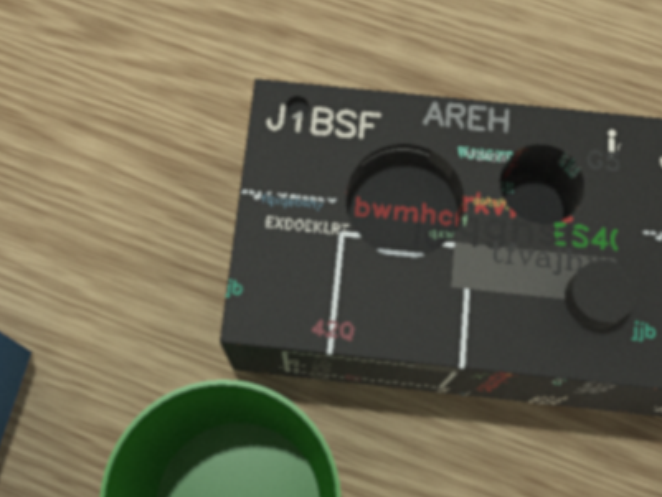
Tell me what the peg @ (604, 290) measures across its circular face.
2.5cm

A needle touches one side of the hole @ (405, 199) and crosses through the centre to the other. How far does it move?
4.9cm

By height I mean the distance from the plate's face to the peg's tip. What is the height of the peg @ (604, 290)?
1.4cm

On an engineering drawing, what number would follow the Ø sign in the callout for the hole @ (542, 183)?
3.5cm

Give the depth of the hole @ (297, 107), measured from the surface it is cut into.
0.6cm

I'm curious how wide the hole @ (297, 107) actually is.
1.1cm

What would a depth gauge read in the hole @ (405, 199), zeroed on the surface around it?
2.1cm

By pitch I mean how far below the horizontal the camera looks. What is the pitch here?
75 deg

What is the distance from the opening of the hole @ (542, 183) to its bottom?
3.8cm

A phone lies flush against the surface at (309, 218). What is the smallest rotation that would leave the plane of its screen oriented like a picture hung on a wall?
90 deg

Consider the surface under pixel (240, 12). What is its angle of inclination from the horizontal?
0 deg

